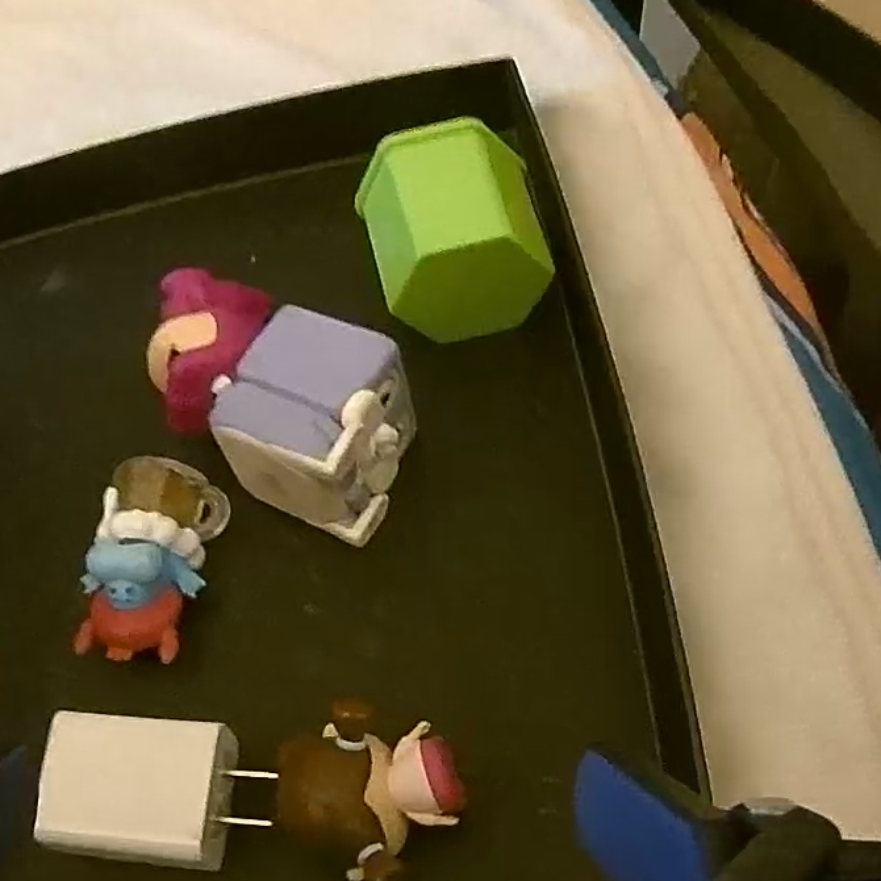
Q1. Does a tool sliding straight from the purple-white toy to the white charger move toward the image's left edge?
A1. Yes

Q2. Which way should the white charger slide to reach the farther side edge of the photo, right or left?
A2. Right

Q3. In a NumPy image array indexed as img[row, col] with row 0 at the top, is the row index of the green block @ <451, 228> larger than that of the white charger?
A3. No

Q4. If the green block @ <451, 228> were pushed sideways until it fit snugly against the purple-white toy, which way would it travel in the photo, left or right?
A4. Left

